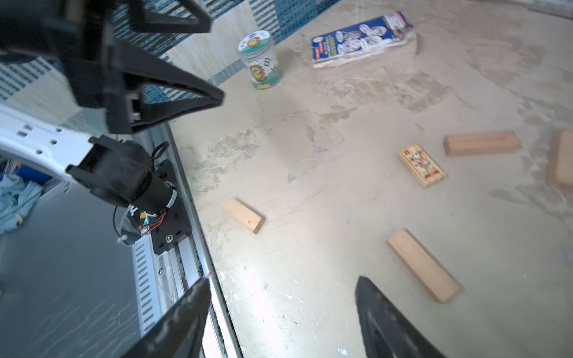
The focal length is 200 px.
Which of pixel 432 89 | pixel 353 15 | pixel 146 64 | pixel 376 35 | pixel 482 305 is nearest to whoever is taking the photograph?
pixel 146 64

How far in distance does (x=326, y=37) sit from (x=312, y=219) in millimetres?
406

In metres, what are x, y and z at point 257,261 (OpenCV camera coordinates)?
(-0.039, 0.119, 0.302)

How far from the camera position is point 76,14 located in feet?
0.378

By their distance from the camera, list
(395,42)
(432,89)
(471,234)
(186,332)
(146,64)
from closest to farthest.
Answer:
(186,332)
(146,64)
(471,234)
(432,89)
(395,42)

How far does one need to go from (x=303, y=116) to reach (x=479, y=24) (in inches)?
14.74

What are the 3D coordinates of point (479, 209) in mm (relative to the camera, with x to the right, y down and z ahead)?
(244, 38, 250)

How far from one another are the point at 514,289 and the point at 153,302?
0.463 metres

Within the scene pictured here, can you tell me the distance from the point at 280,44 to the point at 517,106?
51.2 cm

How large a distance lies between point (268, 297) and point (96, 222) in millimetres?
422

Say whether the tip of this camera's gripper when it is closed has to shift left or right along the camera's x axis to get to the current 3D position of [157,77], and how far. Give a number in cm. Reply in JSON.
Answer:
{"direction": "left", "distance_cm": 8.1}

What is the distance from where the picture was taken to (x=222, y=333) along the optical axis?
0.271 m

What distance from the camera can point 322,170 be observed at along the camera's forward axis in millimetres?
341

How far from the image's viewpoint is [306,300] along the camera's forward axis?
0.259 meters

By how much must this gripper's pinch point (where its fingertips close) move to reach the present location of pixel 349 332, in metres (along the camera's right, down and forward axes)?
(0.077, 0.118, 0.137)

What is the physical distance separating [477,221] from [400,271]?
0.110 m

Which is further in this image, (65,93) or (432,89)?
(65,93)

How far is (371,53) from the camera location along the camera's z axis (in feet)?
1.307

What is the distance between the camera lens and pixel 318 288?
0.262m

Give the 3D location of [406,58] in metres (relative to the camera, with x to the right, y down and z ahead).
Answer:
(0.243, -0.219, 0.398)

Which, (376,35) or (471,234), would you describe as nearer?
(471,234)

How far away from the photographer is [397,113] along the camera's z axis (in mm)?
349

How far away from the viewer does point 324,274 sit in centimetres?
26.7

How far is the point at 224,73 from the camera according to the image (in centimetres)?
62.9

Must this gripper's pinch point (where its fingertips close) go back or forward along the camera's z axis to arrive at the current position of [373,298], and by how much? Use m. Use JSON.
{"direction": "back", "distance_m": 0.017}

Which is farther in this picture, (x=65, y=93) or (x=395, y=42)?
(x=65, y=93)

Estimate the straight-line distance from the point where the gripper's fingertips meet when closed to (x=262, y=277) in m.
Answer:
0.214
